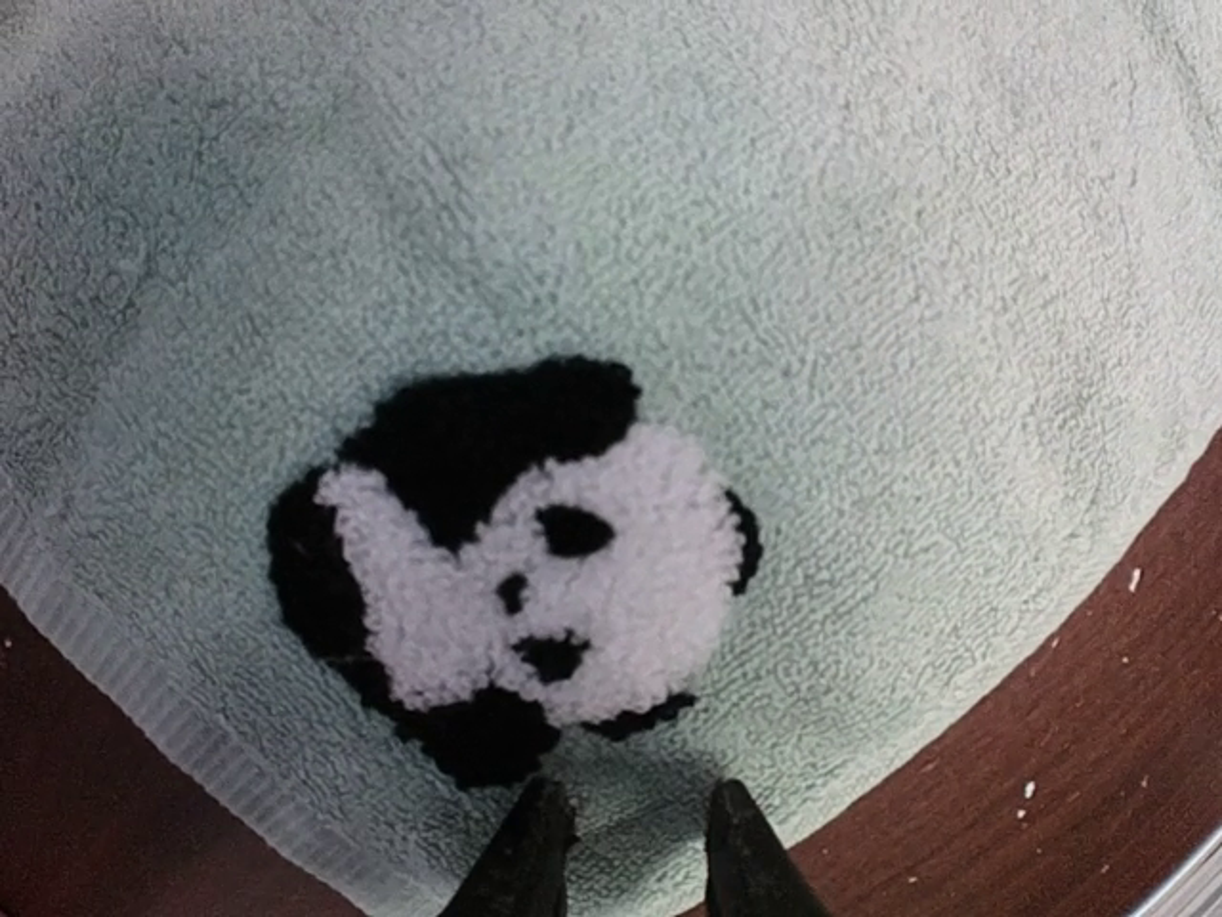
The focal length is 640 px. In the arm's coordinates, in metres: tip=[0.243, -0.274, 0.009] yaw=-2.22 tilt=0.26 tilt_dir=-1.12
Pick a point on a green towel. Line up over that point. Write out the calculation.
Green towel: at (892, 249)
Going straight down, the gripper lands at: (633, 807)
Error right in the picture ≈ 0.037 m
Error up in the picture ≈ 0.086 m
Picture right, in the arm's axes = (cos(yaw), sin(yaw)) = (cos(-2.22), sin(-2.22)) = (-0.605, -0.797)
Picture up, in the arm's axes = (-sin(yaw), cos(yaw)) = (0.797, -0.605)
Move = error right × picture right + error up × picture up = 0.037 × (-0.605, -0.797) + 0.086 × (0.797, -0.605) = (0.046, -0.082) m
Target = tip + move = (0.243, -0.274) + (0.046, -0.082) = (0.289, -0.356) m
Distance to move = √(0.046² + (-0.082)²) = 0.094 m
Already lined up (within 0.02 m)? 0.094 ≥ 0.02, so no
